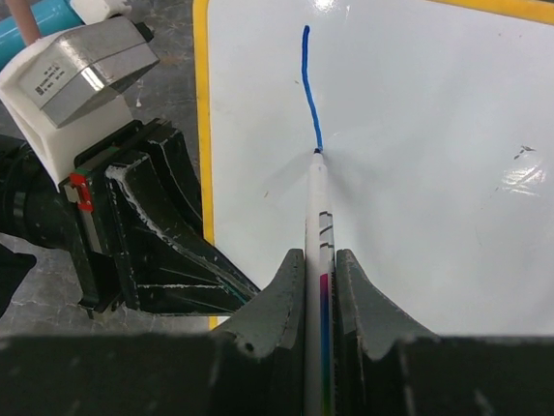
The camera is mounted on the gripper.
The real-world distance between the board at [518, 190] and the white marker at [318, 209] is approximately 0.084 meters.
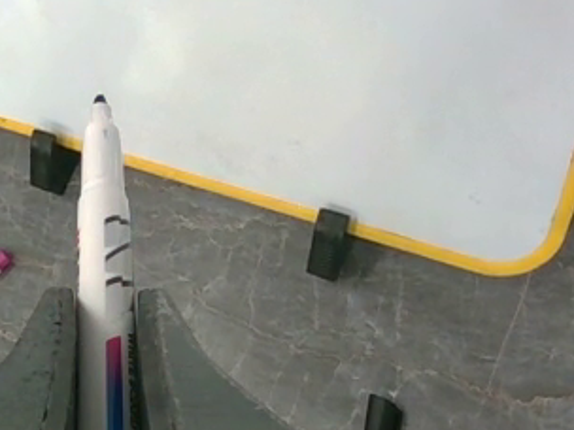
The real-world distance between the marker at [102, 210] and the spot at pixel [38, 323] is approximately 0.035 meters.
